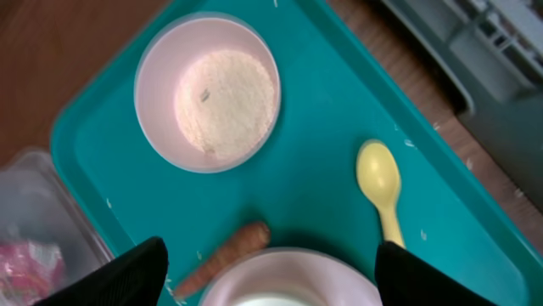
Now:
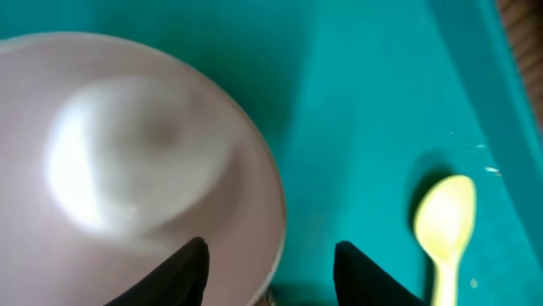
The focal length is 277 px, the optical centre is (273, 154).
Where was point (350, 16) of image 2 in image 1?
[303, 66]
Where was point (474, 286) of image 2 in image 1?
[424, 238]
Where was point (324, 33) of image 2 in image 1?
[291, 76]
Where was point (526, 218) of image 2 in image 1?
[446, 178]
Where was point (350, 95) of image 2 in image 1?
[308, 104]
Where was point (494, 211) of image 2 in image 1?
[420, 173]
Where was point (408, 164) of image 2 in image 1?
[350, 142]
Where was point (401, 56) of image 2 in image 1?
[333, 82]
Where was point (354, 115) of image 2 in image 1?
[312, 115]
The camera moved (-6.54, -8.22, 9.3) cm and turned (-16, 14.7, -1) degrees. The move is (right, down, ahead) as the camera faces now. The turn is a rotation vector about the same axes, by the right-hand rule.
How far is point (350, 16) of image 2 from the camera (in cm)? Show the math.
Match in image 1: (303, 66)
Lens distortion: small
Corrected for the turn = (303, 66) rotated by (16, -14.7, 1) degrees = (233, -31)
Parallax in x = 233 - 350 = -117 px
Pixels from centre = 233 - 273 = -40 px
Depth = (focal length * move right - pixels from centre * move ahead) / parallax = (277 * (-6.54) - (-40) * 9.3) / (-117) = (-1811.58 - (-372)) / (-117) = -1439.58 / (-117) = 12.3 cm
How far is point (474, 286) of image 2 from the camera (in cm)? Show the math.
Match in image 1: (424, 238)
Lens distortion: small
Corrected for the turn = (424, 238) rotated by (16, -14.7, 1) degrees = (337, 156)
Parallax in x = 337 - 474 = -137 px
Pixels from centre = 337 - 273 = 64 px
Depth = (focal length * move right - pixels from centre * move ahead) / parallax = (277 * (-6.54) - 64 * 9.3) / (-137) = (-1811.58 - 595.2) / (-137) = -2406.78 / (-137) = 17.6 cm
